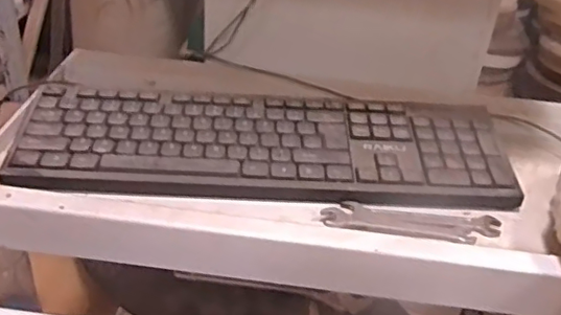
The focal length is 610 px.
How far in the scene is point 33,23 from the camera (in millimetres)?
2167

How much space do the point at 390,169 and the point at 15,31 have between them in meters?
1.948

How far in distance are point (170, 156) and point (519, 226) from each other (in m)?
0.294

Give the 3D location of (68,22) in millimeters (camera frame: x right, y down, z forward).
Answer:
(-774, -492, 2217)

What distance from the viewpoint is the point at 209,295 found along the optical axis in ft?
2.413

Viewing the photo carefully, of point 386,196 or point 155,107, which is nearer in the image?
point 386,196

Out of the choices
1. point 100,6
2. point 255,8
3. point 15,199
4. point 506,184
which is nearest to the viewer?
point 15,199

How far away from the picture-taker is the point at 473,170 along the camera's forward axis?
0.518m

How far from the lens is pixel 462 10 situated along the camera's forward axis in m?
0.606

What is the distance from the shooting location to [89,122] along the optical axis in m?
0.528

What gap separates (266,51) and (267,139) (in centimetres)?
14.8

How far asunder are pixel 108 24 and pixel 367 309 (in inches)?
63.86

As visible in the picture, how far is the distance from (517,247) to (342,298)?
0.286m

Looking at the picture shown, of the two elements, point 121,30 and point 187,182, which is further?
point 121,30

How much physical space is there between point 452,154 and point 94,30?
69.77 inches

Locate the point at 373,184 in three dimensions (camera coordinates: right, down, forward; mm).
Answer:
(78, 23, 506)

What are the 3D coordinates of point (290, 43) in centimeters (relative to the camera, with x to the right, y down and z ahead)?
(1.1, -12.1, 64.4)

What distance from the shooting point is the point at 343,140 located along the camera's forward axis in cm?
53.9

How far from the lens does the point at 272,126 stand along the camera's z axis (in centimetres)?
54.6

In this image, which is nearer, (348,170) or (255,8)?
(348,170)

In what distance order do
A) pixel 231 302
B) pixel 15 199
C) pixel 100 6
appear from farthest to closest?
pixel 100 6 → pixel 231 302 → pixel 15 199

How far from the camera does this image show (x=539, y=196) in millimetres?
542

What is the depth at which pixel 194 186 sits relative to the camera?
49.5 cm
